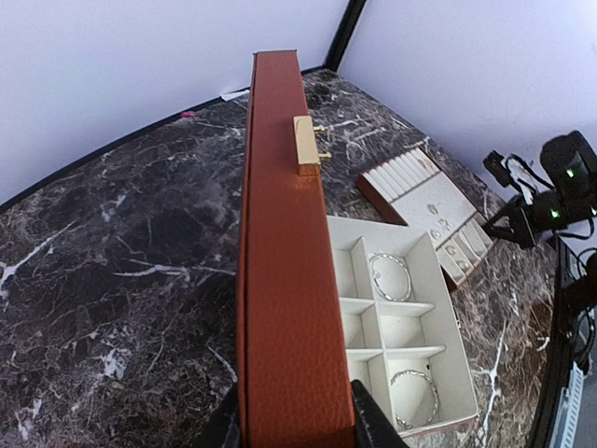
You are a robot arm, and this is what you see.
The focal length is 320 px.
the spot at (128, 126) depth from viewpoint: 42.7 centimetres
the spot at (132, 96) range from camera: 39.5 centimetres
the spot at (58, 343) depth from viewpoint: 23.5 centimetres
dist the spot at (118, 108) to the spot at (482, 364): 61.1 centimetres
